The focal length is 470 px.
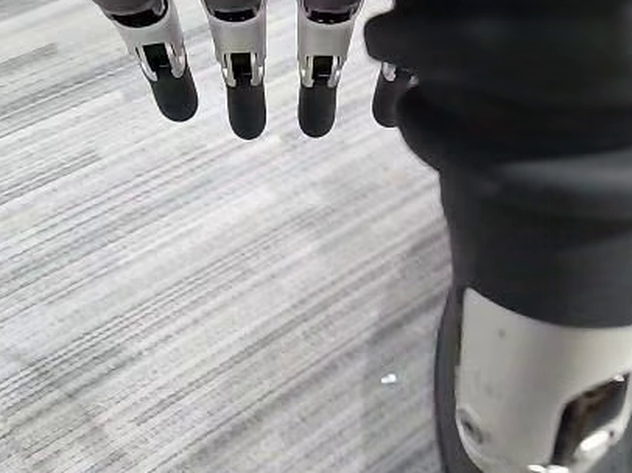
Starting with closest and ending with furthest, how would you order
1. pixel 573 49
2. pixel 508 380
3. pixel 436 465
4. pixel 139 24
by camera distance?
1. pixel 573 49
2. pixel 508 380
3. pixel 139 24
4. pixel 436 465

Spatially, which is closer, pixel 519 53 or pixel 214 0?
pixel 519 53

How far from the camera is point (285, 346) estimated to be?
0.576 m

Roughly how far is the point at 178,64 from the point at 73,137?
0.574 m

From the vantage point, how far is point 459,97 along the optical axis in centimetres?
6.1

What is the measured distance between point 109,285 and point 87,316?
4.4 centimetres

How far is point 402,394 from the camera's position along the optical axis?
0.573 m

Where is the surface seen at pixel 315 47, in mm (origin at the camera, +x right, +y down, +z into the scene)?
(0, -61, 154)

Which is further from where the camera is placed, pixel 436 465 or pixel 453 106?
pixel 436 465

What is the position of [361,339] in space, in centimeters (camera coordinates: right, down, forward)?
(5.7, 12.9, 59.0)

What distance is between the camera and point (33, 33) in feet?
2.280

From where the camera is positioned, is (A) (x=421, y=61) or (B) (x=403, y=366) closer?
(A) (x=421, y=61)

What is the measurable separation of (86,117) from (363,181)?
15.75 inches

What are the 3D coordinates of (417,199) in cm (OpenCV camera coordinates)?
(14.3, -5.1, 66.7)

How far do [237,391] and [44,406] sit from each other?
21.8cm

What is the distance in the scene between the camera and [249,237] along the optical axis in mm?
619

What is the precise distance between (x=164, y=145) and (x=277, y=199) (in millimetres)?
178

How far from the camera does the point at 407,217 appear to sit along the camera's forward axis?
656 mm

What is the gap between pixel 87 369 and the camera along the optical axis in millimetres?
542

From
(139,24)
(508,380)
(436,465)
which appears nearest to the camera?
(508,380)

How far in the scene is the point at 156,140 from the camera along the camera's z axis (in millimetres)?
653

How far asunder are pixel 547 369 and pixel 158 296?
558 mm

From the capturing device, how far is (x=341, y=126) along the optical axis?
0.695 m
